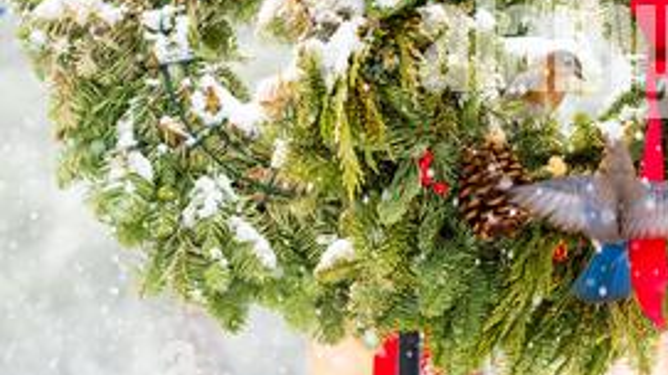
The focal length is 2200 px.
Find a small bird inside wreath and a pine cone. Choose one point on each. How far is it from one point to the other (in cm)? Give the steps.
Small bird inside wreath: pixel (617, 218), depth: about 216.7 cm
Pine cone: pixel (491, 188), depth: about 217.5 cm
Gap across the image: about 12.7 cm
Depth gap = 217.5 - 216.7 = 0.8 cm
Total distance = sqrt(gap across the image^2 + depth gap^2) = sqrt(12.7^2 + 0.8^2) = 12.7 cm
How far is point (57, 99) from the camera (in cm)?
239.2
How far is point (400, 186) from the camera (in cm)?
214.2
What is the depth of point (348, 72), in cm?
205.9
